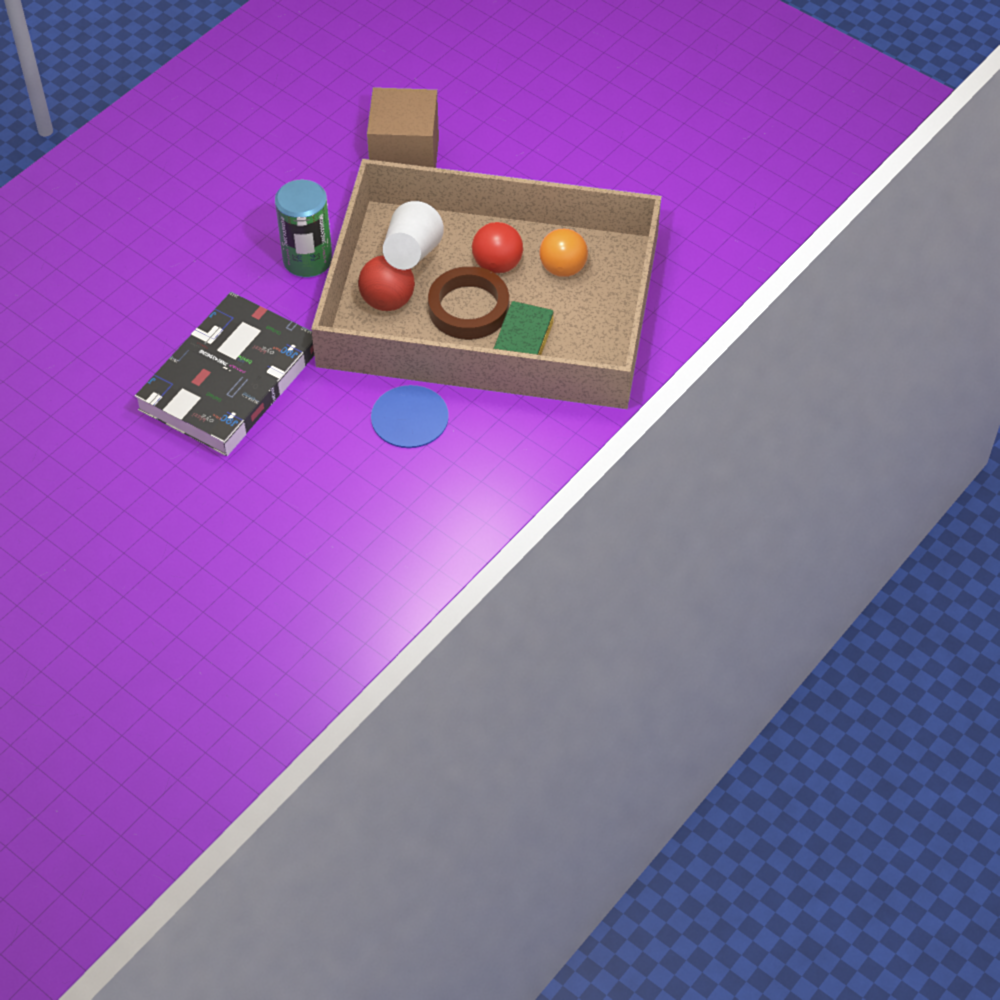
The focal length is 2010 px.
How far does the camera sit from the sponge located at <525, 329>? 256 centimetres
Work out how far the coaster located at <409, 416> is from the camera's viewpoint. 251 centimetres
Quick sanity check: the can located at <304, 228> more than 400 centimetres out from the camera? no
Report the depth value at the spot at pixel <475, 331>. 257 centimetres
For this image, determine the depth of the spot at pixel <810, 240>. 209 centimetres
Roughly how far is the spot at pixel <30, 308> from the can located at <304, 228> in the actual scene? 38 centimetres
